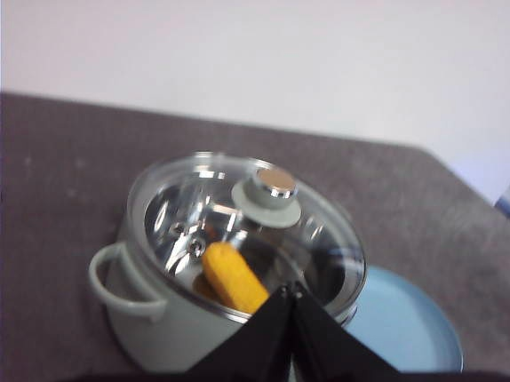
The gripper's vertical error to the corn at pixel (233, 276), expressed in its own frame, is 128 mm down.
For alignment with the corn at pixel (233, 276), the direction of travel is left.
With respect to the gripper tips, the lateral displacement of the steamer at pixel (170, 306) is 92 mm to the left.
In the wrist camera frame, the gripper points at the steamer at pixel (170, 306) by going down.
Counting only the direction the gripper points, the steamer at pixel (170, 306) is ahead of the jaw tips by 150 mm.
